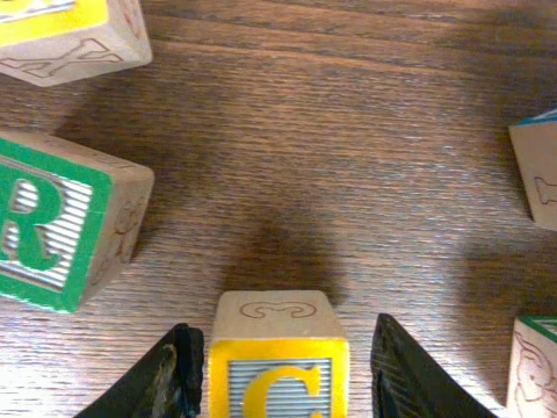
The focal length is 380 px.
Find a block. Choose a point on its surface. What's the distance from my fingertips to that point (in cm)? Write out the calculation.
Where the fingertips would meet: at (269, 343), depth ~ 9.5 cm
Block: at (279, 359), depth ~ 7.6 cm
Forward = object depth - fingertip depth = 7.6 - 9.5 = -1.9 cm
Right of the fingertips ~ 0.2 cm
Down from the fingertips ~ -0.3 cm
Distance = sqrt(forward**2 + right**2 + down**2) = sqrt((-1.9)**2 + 0.2**2 + (-0.3)**2) = 1.9 cm
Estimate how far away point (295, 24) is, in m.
0.100
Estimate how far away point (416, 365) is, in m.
0.069
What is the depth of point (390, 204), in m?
0.107
